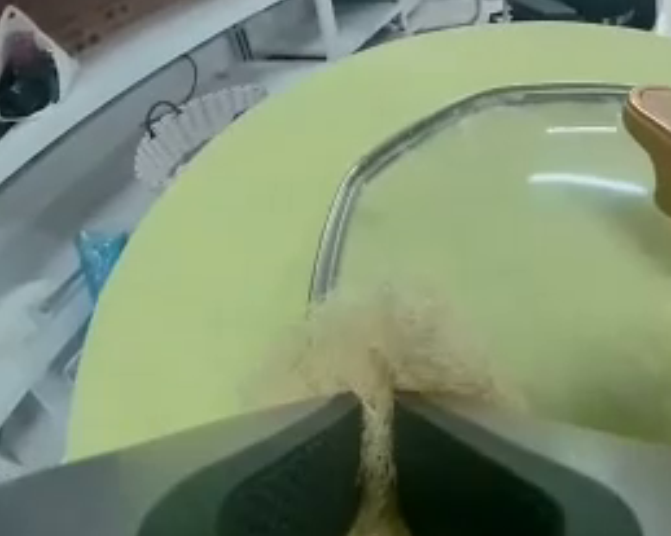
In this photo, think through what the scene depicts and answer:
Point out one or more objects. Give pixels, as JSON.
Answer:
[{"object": "glass pot lid", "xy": [576, 255]}]

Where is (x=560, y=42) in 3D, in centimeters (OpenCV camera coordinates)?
(21.7, -21.4, 30.4)

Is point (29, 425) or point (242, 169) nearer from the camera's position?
point (242, 169)

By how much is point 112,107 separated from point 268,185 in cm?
165.4

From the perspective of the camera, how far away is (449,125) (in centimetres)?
24.0

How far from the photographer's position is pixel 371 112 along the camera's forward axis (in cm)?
27.5

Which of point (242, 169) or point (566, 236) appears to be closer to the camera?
point (566, 236)

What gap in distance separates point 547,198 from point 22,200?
1.700 meters

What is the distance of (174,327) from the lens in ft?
0.608

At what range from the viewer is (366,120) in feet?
0.884

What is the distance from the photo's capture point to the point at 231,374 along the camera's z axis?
166 millimetres

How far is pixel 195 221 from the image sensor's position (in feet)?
0.758

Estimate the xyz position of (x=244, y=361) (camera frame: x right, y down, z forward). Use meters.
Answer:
(-0.039, 0.040, 0.168)

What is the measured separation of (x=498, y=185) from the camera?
0.200 m

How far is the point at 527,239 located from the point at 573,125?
112mm

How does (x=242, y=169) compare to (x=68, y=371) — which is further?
(x=68, y=371)

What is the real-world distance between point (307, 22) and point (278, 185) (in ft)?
8.307

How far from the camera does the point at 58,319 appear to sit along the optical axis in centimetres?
93.1
